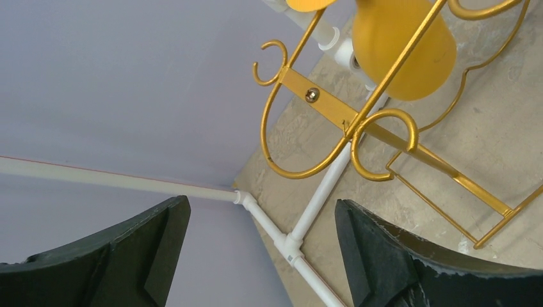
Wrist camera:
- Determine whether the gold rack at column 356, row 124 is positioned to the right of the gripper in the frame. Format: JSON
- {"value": true}
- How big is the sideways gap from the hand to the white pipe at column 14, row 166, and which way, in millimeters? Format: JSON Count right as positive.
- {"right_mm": -369}
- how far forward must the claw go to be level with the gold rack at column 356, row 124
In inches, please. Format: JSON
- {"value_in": 0.9}
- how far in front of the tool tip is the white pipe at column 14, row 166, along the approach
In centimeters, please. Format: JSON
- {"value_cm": 17.1}
